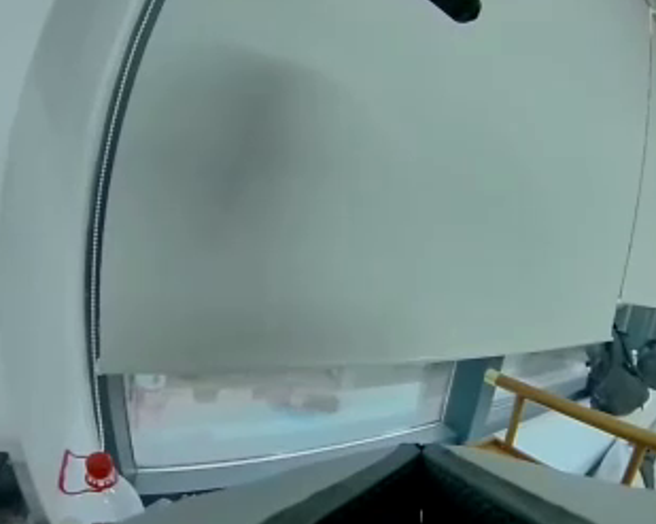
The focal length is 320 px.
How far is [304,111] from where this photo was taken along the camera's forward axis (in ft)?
1.62

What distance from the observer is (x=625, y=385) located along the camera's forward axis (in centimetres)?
101.6

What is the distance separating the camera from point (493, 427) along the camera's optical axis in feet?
2.99

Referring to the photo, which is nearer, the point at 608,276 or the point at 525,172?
the point at 525,172

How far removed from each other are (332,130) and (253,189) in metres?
0.16

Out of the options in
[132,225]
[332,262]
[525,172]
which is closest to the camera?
[132,225]

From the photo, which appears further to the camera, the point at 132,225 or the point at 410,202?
the point at 410,202

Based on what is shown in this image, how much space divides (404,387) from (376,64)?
94.6cm

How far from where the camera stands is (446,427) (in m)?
0.89

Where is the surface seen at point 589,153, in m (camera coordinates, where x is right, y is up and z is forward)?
(0.815, 0.382, 0.796)

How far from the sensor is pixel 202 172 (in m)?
0.46

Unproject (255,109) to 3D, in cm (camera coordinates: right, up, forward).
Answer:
(-11.3, 22.4, 47.0)

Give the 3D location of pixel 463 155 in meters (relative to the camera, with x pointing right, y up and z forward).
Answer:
(0.270, 0.227, 0.610)

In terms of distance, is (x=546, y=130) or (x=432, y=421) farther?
(x=432, y=421)

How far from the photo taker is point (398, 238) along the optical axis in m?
0.58

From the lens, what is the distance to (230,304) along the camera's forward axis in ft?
1.61

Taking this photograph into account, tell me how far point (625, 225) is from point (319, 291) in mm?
1314

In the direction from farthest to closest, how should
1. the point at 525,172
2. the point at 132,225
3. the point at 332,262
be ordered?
1. the point at 525,172
2. the point at 332,262
3. the point at 132,225

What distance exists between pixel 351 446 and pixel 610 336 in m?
1.22

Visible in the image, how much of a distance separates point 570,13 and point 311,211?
1.06 metres

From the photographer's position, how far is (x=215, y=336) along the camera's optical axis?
0.49 m

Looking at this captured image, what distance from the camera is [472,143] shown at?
0.61 metres

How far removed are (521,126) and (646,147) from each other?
108.1cm
